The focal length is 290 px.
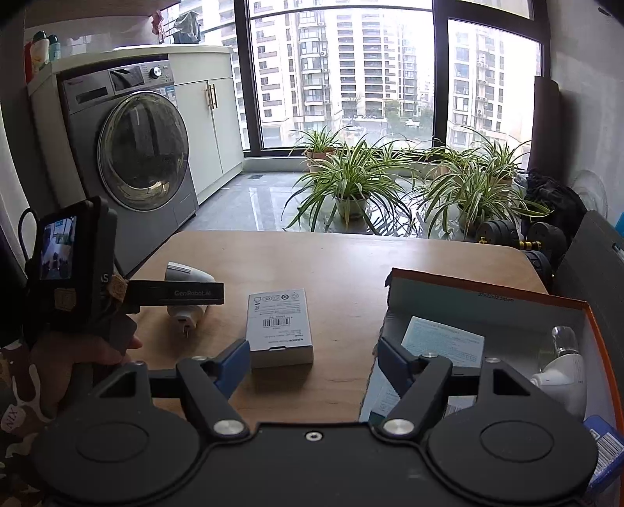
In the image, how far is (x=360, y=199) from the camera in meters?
1.11

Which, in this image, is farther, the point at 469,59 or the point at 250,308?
the point at 469,59

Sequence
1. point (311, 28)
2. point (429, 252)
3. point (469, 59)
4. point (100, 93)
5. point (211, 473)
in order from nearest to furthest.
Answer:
1. point (211, 473)
2. point (429, 252)
3. point (100, 93)
4. point (469, 59)
5. point (311, 28)

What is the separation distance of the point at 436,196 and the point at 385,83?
938 mm

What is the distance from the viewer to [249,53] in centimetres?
141.1

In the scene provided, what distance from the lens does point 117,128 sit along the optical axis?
755 mm

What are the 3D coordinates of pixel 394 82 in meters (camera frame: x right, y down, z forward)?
(0.469, -1.108, 1.377)

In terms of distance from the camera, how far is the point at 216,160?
1.50 m

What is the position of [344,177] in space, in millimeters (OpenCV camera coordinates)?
(119, -372, 1073)

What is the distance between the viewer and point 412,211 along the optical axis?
3.503 ft

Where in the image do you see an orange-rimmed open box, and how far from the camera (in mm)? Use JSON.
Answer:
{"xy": [491, 300], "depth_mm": 239}

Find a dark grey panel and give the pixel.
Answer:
(593, 265)

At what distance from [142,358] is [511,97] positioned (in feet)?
6.57

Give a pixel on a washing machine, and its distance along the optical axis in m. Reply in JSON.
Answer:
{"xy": [137, 167], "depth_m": 0.903}

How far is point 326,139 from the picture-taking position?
4.861 ft

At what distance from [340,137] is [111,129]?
4.225 ft

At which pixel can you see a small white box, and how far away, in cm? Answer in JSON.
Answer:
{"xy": [280, 327], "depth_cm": 25.0}

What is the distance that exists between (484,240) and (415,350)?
0.84 metres

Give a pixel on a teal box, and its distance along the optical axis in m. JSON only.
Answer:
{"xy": [445, 339], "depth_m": 0.213}

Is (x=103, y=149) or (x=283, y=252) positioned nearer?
(x=283, y=252)

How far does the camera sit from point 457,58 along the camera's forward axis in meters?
1.17

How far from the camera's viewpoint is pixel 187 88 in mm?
1100
